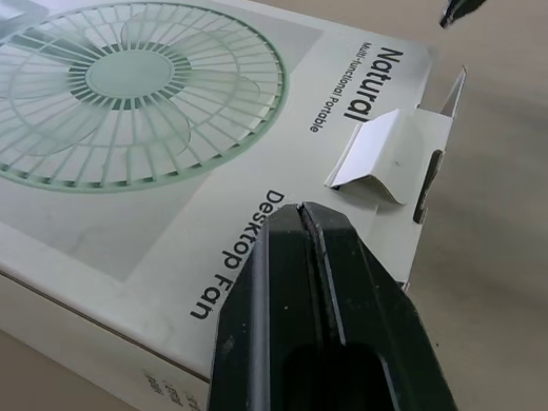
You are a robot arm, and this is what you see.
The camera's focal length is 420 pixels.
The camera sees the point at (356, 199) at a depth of 112 millimeters.
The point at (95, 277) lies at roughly 93 millimeters from the camera.
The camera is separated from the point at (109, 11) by 171 millimeters.
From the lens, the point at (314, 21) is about 173 millimeters away.
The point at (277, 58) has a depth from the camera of 154 millimeters.
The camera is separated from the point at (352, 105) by 138 millimeters.
